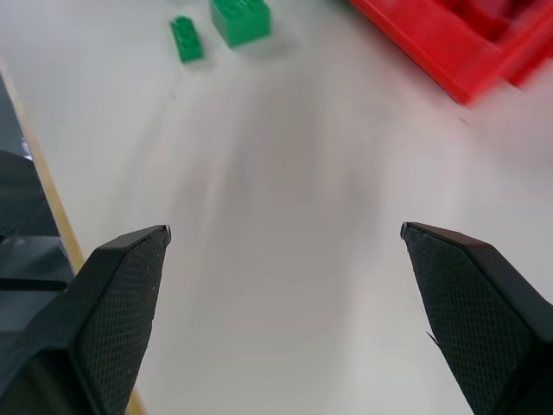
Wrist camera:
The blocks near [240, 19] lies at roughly 0.233 metres from the camera.
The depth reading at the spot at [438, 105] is 0.226 metres.
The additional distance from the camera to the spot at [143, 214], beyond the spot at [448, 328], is 0.118 metres.
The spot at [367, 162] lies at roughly 0.208 metres from the camera.
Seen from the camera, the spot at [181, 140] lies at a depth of 0.220 metres.
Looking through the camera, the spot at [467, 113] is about 0.222 metres away.
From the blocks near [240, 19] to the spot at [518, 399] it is 0.247 metres.
